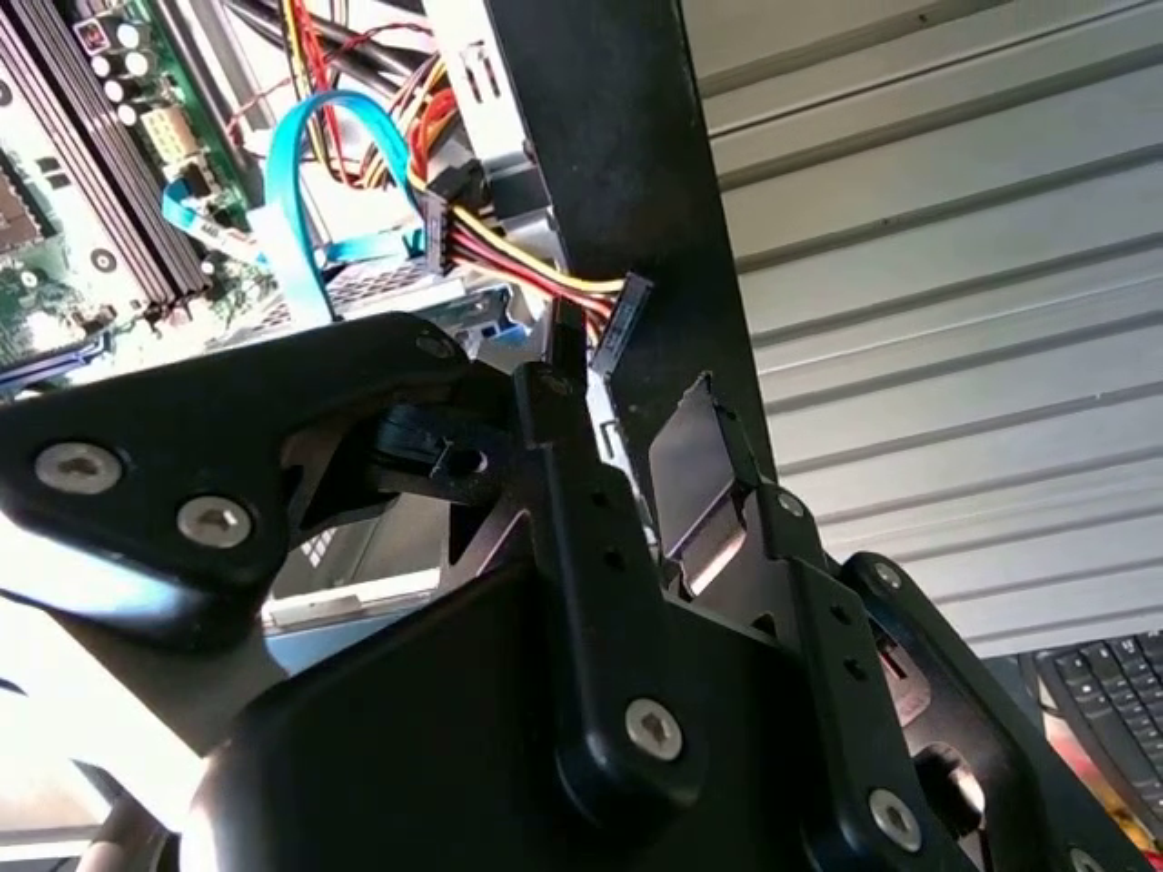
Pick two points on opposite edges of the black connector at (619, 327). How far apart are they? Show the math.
Real span ≈ 2.3 cm
Edge pixels: (599, 374), (642, 276)
Span in the image = √((642 - 599)² + (374 - 276)²) = 107 px
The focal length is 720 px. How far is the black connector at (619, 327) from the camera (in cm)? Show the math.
Distance from the camera = focal length · real span / span in the image = 720 · 2.3 / 107 = 15.5 cm
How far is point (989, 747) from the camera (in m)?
0.095
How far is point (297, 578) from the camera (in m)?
0.252
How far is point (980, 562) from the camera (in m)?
0.418
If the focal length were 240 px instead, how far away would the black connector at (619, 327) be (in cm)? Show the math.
Distance from the camera = focal length · real span / span in the image = 240 · 2.3 / 107 = 5.2 cm
